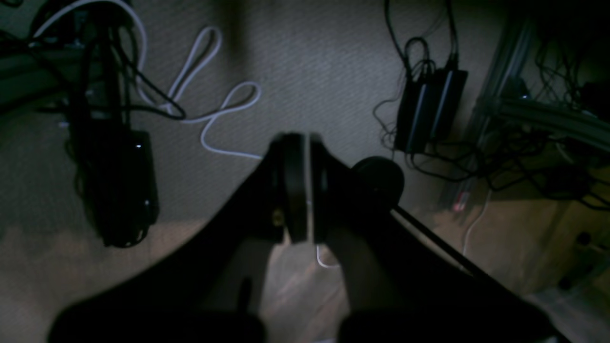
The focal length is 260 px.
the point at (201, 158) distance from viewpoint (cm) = 52.0
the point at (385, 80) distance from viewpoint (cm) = 59.0
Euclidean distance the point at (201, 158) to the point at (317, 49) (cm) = 31.5
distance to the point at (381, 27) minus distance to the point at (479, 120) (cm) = -19.3
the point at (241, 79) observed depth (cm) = 48.7
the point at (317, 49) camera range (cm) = 51.3
